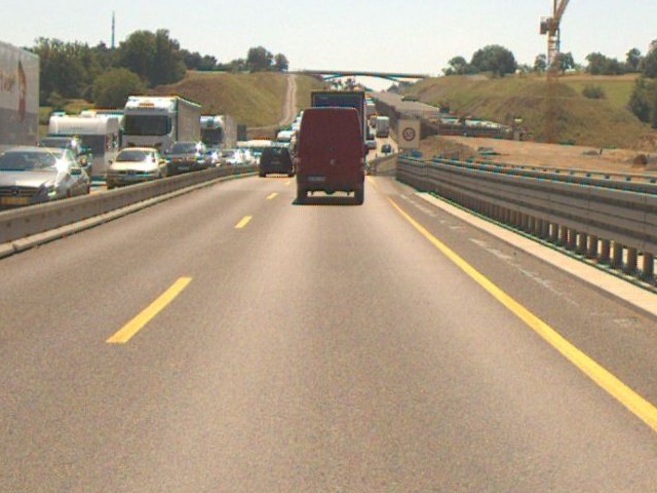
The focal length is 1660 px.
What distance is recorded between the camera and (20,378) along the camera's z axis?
447 inches

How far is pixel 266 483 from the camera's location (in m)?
7.89

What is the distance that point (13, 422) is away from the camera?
31.2 ft

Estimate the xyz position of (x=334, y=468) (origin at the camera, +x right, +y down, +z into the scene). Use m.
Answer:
(0.03, 1.03, 8.16)

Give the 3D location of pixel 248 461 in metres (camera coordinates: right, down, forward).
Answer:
(-0.39, 1.02, 8.35)

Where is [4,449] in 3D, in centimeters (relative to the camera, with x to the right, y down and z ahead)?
(-166, 99, 863)

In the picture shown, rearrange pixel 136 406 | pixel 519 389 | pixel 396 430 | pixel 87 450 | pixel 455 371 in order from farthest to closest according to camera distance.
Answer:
pixel 455 371 > pixel 519 389 > pixel 136 406 > pixel 396 430 > pixel 87 450

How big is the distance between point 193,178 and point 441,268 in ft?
119

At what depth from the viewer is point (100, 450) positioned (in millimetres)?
8678

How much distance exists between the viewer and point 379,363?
12416 millimetres

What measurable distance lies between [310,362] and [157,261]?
36.7ft

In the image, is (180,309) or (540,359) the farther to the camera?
(180,309)

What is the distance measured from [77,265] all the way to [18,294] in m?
4.36

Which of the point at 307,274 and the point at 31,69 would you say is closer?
the point at 307,274

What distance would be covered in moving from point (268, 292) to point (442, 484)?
1048cm

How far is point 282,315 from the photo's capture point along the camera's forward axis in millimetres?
15824

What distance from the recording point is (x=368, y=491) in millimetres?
7696

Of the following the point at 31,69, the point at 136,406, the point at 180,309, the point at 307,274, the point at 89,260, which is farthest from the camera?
the point at 31,69

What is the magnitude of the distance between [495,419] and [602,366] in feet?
8.86

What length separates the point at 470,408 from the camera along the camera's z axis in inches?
403

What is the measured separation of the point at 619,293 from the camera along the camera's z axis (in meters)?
18.0

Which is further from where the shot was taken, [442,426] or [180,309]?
[180,309]

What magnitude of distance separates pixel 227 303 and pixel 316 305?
0.91 meters
